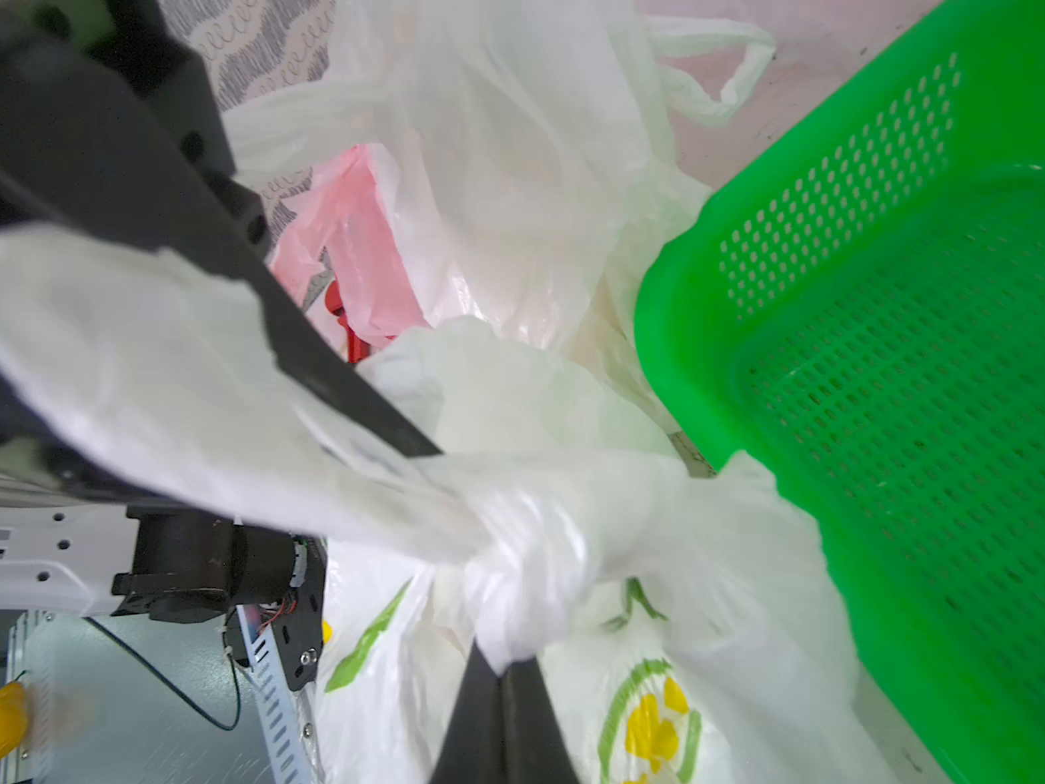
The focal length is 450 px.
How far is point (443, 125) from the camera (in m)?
0.17
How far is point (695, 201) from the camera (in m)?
0.22
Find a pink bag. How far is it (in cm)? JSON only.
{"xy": [342, 223], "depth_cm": 31.4}
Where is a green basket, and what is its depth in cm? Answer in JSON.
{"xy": [889, 312], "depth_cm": 25.8}
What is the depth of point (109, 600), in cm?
30.1
